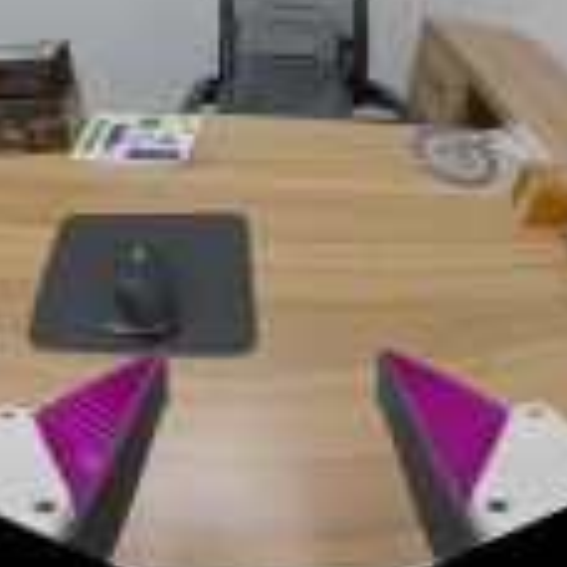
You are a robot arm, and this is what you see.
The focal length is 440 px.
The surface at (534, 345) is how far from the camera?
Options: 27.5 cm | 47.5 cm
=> 47.5 cm
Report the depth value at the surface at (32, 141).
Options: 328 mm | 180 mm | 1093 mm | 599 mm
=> 599 mm
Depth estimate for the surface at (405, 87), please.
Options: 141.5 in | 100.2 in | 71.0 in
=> 71.0 in
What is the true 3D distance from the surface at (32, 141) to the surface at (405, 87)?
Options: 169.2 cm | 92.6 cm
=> 169.2 cm
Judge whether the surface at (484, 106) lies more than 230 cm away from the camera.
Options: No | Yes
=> No
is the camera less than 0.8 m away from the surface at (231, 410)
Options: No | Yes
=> Yes
